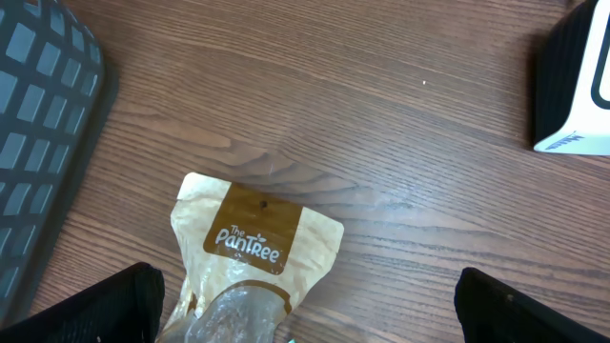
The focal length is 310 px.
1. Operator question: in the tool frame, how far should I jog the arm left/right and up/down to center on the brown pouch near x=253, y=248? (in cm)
left by 4.2 and down by 9.3
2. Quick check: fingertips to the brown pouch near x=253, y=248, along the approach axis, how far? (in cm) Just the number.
12.7
